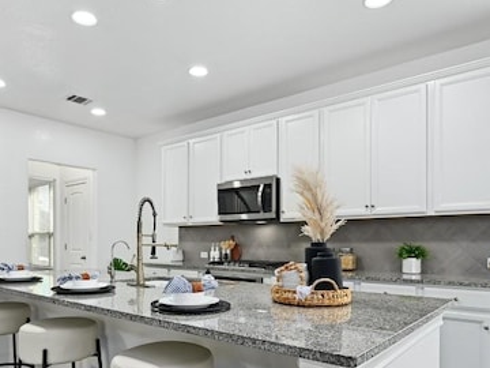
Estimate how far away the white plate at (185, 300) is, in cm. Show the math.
Edges: (158, 302), (219, 299)
Real span ≈ 23.3 cm
Span in the image = √((219 − 158)² + (302 − 299)²) = 61 px
Focal length ≈ 400 px
Distance from the camera = focal length × real span ÷ span in the image = 400 × 23.3 ÷ 61 = 152.8 cm
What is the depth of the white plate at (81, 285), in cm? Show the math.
Edges: (58, 285), (110, 285)
Real span ≈ 26.6 cm
Span in the image = 110 − 58 = 52 px
Distance from the camera = focal length × real span ÷ span in the image = 400 × 26.6 ÷ 52 = 204.6 cm
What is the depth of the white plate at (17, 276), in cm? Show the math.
Edges: (0, 276), (38, 276)
Real span ≈ 26.8 cm
Span in the image = 38 − 0 = 38 px
Distance from the camera = focal length × real span ÷ span in the image = 400 × 26.8 ÷ 38 = 282.1 cm
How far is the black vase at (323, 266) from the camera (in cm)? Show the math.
Edges: (325, 249), (325, 289)
Real span ≈ 17.1 cm
Span in the image = 289 − 249 = 40 px
Distance from the camera = focal length × real span ÷ span in the image = 400 × 17.1 ÷ 40 = 171.0 cm
